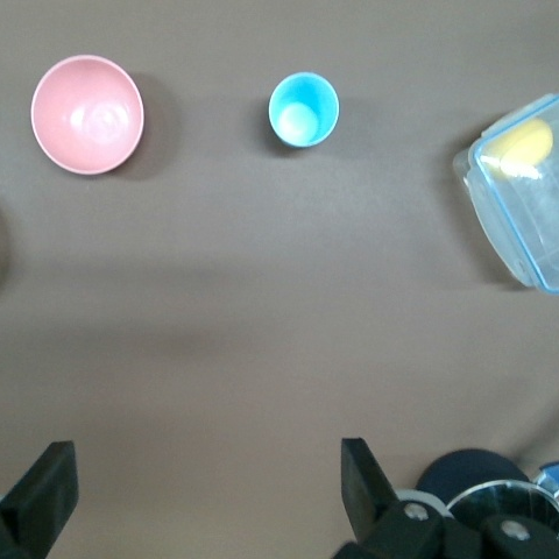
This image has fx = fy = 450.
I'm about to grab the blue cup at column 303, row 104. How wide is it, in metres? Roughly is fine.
~0.08 metres
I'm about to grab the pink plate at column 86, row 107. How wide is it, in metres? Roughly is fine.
~0.13 metres
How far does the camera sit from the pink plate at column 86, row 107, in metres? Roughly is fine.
~0.56 metres
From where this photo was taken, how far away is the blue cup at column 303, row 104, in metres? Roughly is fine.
~0.56 metres
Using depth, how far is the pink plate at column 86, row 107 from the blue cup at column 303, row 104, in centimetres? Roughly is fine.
~27 centimetres
